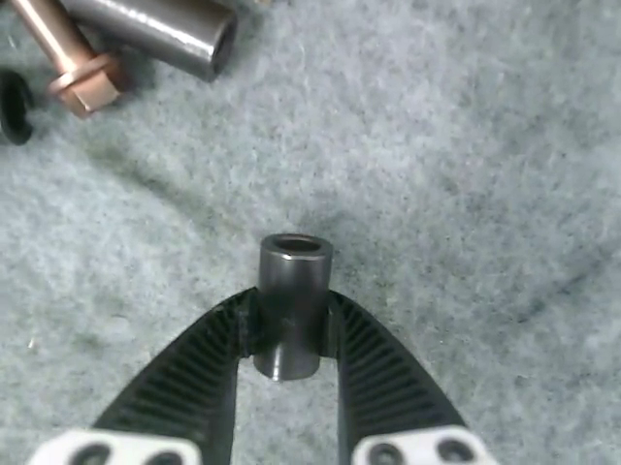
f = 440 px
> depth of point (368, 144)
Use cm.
12.4cm
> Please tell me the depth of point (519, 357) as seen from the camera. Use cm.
13.8cm
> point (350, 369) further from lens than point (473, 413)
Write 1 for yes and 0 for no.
0
